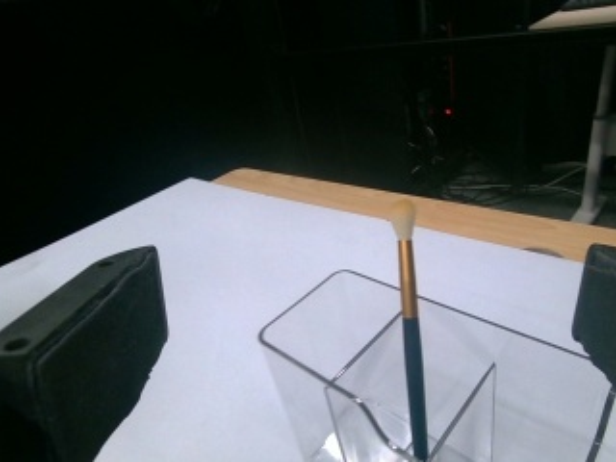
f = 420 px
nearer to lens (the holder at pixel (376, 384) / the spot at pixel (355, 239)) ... the holder at pixel (376, 384)
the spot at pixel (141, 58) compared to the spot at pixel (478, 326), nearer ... the spot at pixel (478, 326)
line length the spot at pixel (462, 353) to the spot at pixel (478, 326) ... 0.02 metres
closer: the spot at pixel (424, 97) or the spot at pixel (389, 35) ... the spot at pixel (389, 35)
